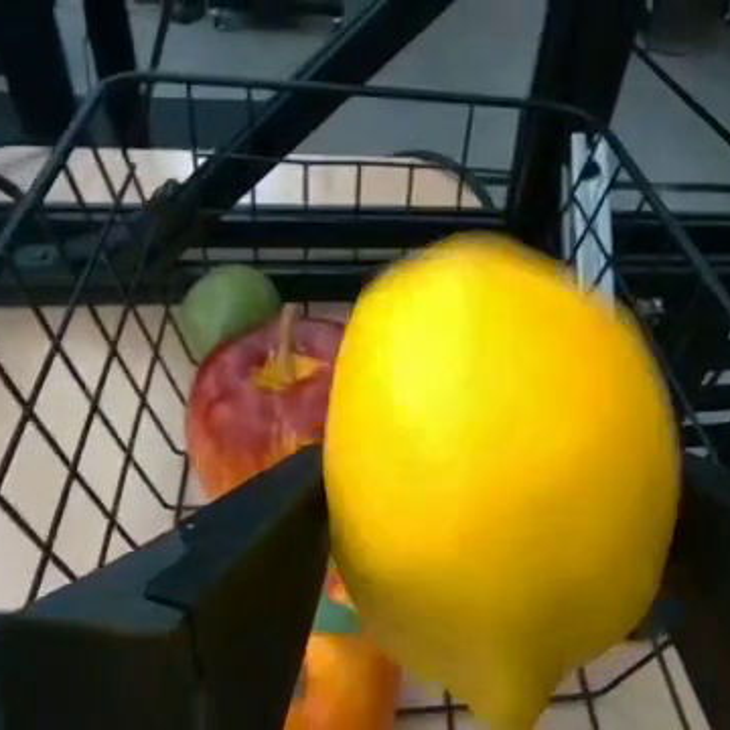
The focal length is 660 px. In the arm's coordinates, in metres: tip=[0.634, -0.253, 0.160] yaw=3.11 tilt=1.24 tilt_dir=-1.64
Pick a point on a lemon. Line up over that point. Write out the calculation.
Lemon: at (501, 477)
Where the gripper would land: (492, 486)
Gap right in the picture ~ -0.005 m
Gap up in the picture ~ -0.022 m
Picture right, in the arm's axes = (cos(yaw), sin(yaw)) = (cos(3.11), sin(3.11)) = (-1.000, 0.032)
Picture up, in the arm's axes = (-sin(yaw), cos(yaw)) = (-0.032, -1.000)
Move = gap right * picture right + gap up * picture up = -0.005 * (-1.000, 0.032) + (-0.022) * (-0.032, -1.000) = (0.006, 0.022) m
Target = tip + move = (0.634, -0.253) + (0.006, 0.022) = (0.640, -0.231) m
Distance to move = sqrt(0.006**2 + 0.022**2) = 0.023 m
Lined up before the move (within 0.02 m)? 0.023 >= 0.02, so no
